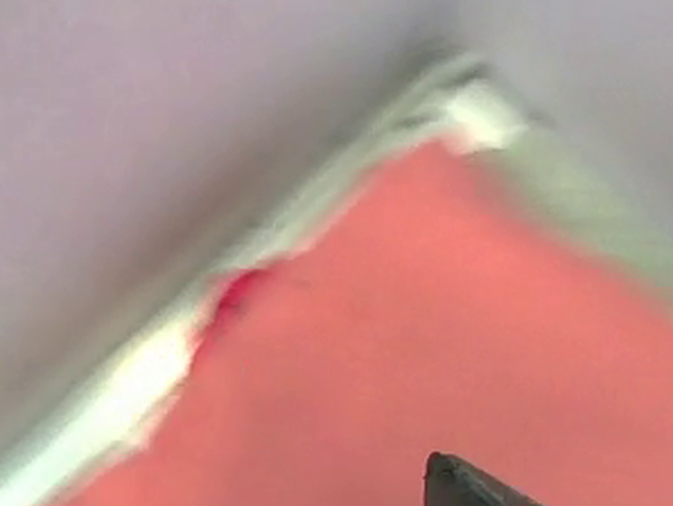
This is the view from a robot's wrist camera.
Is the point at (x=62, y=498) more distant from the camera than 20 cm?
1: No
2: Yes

2: Yes

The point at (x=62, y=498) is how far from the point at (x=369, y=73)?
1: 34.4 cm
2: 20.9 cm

2: 20.9 cm

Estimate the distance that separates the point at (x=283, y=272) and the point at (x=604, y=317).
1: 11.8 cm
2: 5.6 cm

1: 11.8 cm

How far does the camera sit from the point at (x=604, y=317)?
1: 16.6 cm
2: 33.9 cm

2: 33.9 cm

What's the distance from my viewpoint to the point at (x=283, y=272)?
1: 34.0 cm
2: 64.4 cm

1: 34.0 cm

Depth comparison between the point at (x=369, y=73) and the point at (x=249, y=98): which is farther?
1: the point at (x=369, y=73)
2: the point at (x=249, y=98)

1: the point at (x=369, y=73)

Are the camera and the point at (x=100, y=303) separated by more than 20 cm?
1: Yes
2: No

1: Yes

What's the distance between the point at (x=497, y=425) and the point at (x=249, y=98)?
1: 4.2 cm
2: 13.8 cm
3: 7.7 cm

2: 13.8 cm

